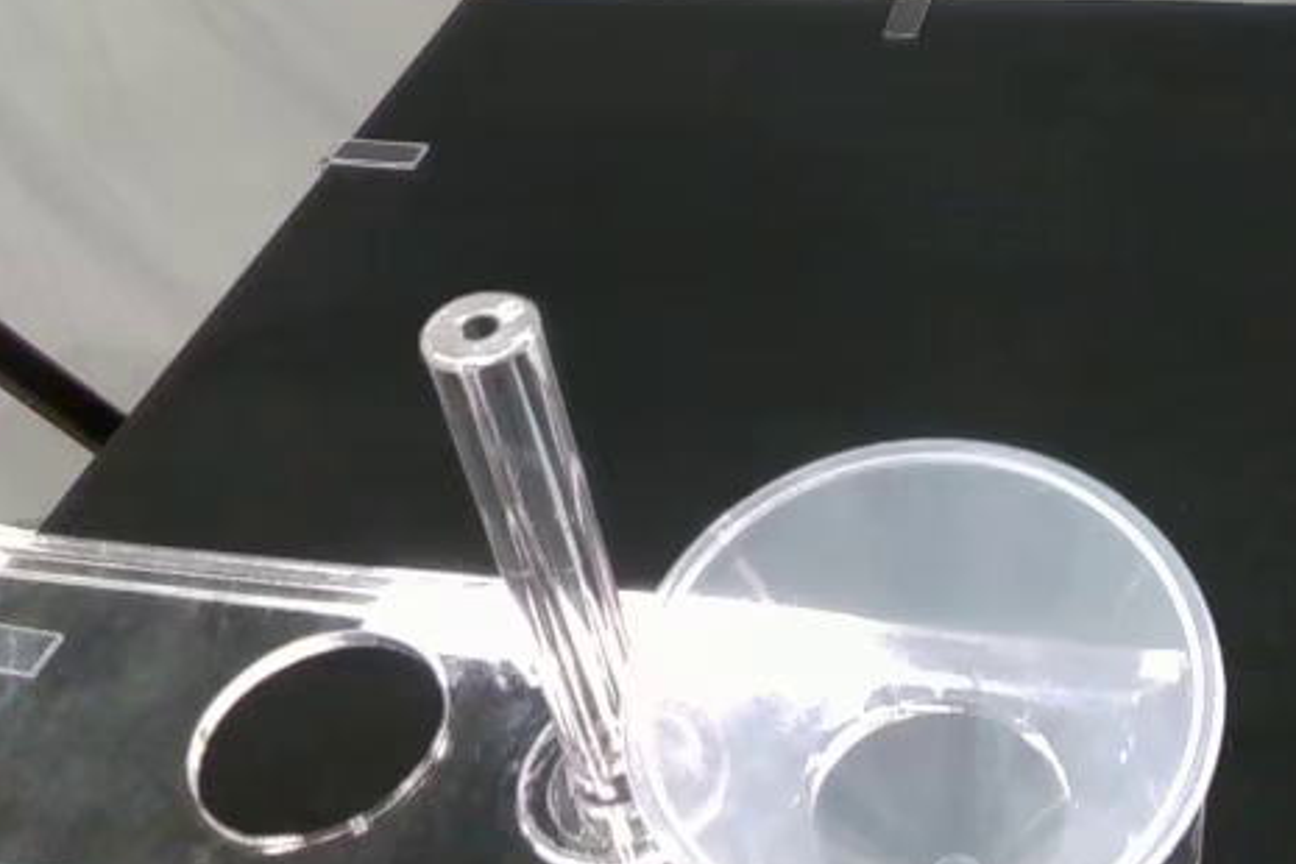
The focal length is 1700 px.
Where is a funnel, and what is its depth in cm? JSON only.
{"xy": [926, 698], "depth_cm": 30.1}
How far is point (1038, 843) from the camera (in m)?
0.281
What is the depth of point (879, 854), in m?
0.288
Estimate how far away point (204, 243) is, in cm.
150.5
